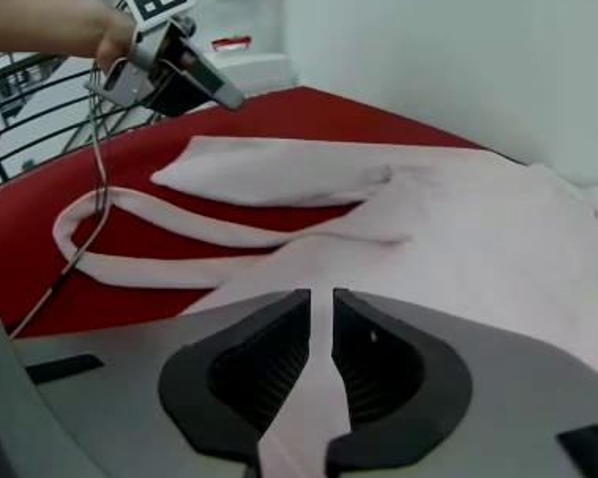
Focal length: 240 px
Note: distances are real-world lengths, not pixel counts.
The distance of point x=242, y=183 from point x=199, y=204 is about 2.0 inches.
The distance of point x=144, y=265 from point x=128, y=313 is about 1.7 inches.
The distance of point x=190, y=54 from point x=470, y=191 is about 13.7 inches.
The additional distance from the camera to point x=243, y=209, beyond point x=144, y=265, is 2.0 inches.
